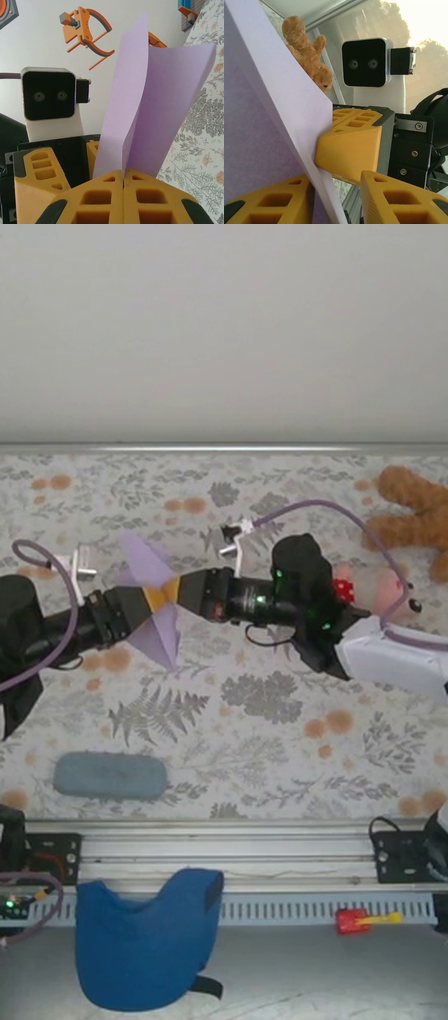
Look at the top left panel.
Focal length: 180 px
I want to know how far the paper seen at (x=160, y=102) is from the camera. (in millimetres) 93 millimetres
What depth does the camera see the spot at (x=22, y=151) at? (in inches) 5 inches
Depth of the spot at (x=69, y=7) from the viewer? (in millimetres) 540 millimetres
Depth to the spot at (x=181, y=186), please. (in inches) 14 inches
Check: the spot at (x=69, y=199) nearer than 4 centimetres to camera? no
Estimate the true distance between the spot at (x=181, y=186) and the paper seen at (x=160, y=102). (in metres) 0.32 metres
